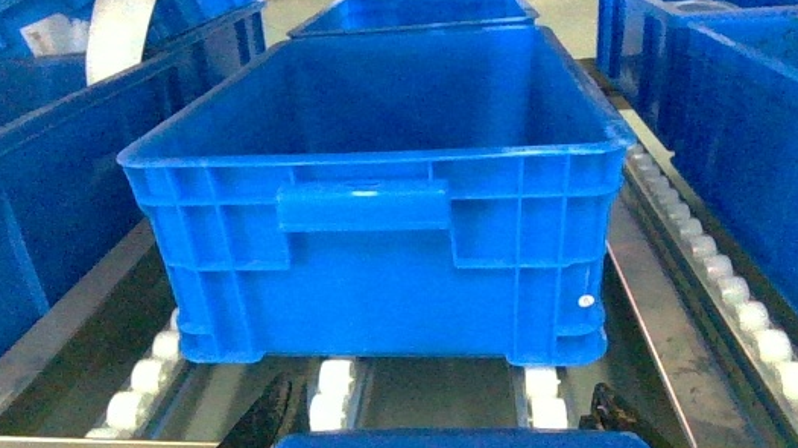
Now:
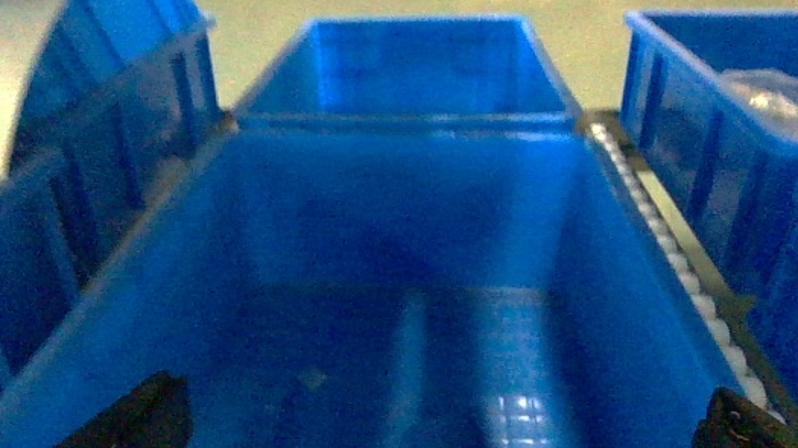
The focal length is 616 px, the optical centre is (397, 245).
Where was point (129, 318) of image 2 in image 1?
[233, 110]
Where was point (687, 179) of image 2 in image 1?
[637, 81]
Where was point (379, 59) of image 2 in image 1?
[396, 24]
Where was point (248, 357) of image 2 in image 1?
hidden
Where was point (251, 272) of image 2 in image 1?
[303, 145]
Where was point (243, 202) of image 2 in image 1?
[297, 90]
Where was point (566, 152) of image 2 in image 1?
[524, 36]
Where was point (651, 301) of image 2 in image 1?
[561, 79]
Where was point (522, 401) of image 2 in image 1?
hidden
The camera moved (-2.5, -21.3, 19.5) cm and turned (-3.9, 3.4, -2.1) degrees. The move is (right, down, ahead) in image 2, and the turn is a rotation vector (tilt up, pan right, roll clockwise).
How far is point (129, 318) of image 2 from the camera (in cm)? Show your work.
Match in image 1: (233, 110)
Lens distortion: small
Without the rotation = (233, 110) rotated by (3.9, -3.4, 2.1) degrees = (196, 56)
Disparity in y = 56 - 318 = -262 px
Pixels from centre = 56 - 245 = -189 px
Depth = (focal length × move down - pixels from centre × move ahead) / disparity = (616 × (-21.3) - (-189) × 19.5) / (-262) = (-13120.8 - (-3685.5)) / (-262) = -9435.3 / (-262) = 36.0 cm
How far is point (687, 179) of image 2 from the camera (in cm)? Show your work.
Match in image 1: (637, 81)
Lens distortion: small
Without the rotation = (637, 81) rotated by (3.9, -3.4, 2.1) degrees = (607, 48)
Disparity in y = 48 - 179 = -131 px
Pixels from centre = 48 - 245 = -197 px
Depth = (focal length × move down - pixels from centre × move ahead) / disparity = (616 × (-21.3) - (-197) × 19.5) / (-131) = (-13120.8 - (-3841.5)) / (-131) = -9279.3 / (-131) = 70.8 cm
